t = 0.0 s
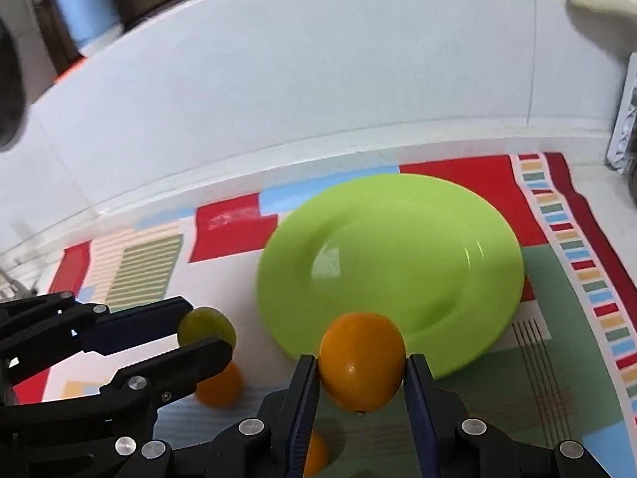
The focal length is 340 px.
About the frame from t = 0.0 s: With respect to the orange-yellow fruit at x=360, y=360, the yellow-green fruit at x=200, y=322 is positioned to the left in the frame.
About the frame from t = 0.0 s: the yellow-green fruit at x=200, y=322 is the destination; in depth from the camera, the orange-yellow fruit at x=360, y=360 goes farther
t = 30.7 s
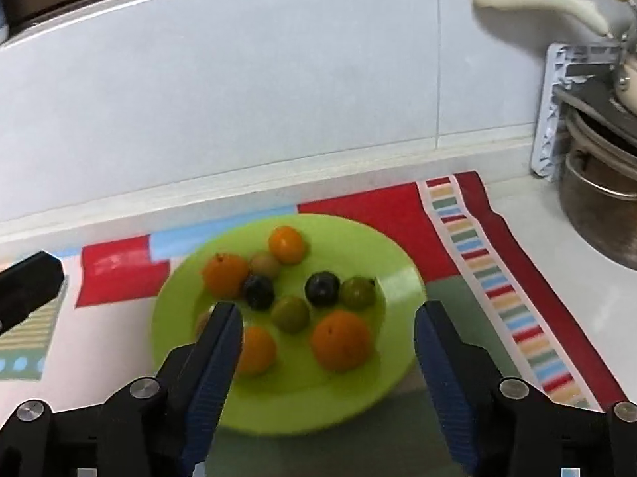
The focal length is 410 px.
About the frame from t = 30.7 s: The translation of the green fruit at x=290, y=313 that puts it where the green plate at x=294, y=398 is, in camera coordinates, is 0.2 in right, 1.8 in down and 1.8 in back.
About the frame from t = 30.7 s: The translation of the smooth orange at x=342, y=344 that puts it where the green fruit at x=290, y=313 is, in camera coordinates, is 1.4 in left, 0.4 in up and 1.6 in forward.
